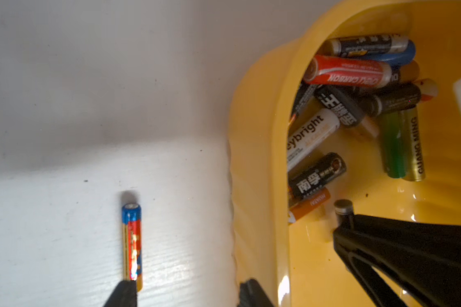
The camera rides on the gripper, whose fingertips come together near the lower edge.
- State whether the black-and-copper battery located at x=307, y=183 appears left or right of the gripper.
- right
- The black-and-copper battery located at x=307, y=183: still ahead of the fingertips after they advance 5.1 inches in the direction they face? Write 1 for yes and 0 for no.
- 0
